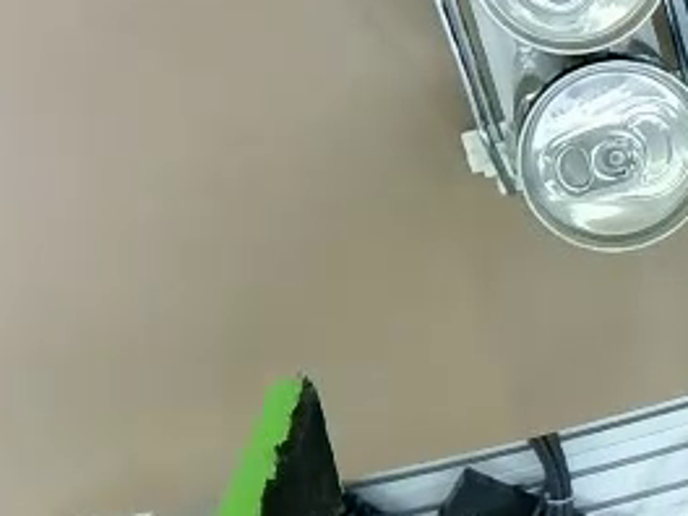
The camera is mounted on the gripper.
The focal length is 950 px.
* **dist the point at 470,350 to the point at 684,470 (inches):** 10.1
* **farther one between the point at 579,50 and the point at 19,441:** point at 19,441
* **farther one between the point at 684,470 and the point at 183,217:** point at 684,470
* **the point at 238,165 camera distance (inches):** 15.2
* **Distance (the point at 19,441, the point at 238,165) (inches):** 7.7
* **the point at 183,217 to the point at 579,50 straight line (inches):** 8.5
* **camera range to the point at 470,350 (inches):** 15.8
